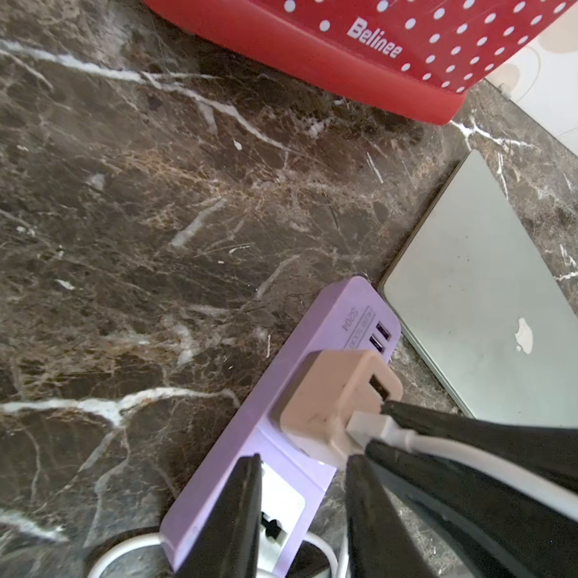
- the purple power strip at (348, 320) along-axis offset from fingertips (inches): 4
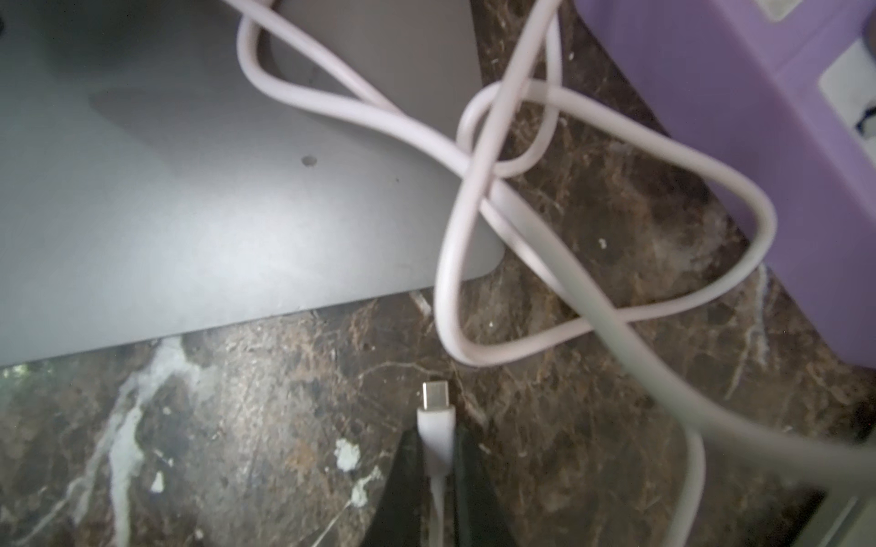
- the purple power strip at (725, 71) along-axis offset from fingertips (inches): 1
